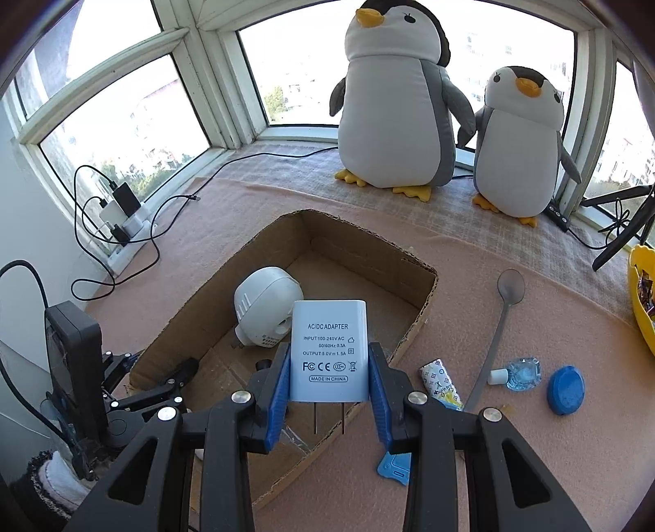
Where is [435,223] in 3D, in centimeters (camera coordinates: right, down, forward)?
(13.6, -7.8, 29.5)

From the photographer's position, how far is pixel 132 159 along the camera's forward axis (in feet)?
1.25

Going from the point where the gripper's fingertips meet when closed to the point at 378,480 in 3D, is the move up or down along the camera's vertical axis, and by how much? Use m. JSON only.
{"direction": "down", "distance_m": 0.121}

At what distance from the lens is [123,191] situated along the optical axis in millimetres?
344

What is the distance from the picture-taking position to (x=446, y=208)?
1.009 ft

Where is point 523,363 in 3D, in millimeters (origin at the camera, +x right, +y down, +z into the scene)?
(174, 70, 169)

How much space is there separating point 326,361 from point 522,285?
0.773 feet

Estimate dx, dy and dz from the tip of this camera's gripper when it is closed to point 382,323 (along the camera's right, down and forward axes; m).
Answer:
(0.049, -0.001, 0.099)

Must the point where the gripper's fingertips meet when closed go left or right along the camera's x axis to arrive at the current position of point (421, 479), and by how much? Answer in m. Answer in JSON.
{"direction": "right", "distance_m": 0.021}

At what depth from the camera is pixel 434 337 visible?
0.22 meters

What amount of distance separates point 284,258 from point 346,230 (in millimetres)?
84

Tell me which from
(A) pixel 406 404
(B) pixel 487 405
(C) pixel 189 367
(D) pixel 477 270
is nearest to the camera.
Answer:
(A) pixel 406 404

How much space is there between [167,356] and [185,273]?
150 mm

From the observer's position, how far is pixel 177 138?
0.45m

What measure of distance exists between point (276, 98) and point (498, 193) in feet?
1.67

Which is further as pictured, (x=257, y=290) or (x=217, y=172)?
(x=217, y=172)

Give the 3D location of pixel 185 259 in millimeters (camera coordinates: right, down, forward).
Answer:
(-219, -39, 342)

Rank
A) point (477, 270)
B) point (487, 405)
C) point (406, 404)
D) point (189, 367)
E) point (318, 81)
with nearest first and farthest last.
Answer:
point (406, 404) < point (487, 405) < point (189, 367) < point (477, 270) < point (318, 81)

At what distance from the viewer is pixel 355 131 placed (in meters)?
0.30

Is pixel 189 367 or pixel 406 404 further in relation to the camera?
pixel 189 367

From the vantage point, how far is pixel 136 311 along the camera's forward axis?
0.30 metres

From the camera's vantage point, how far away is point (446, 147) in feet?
0.89

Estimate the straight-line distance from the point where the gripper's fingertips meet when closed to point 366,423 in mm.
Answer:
101

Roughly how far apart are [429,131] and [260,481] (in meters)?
0.41

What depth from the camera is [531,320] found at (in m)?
0.20

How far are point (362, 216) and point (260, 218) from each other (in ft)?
0.49

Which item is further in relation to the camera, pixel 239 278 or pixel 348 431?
pixel 239 278
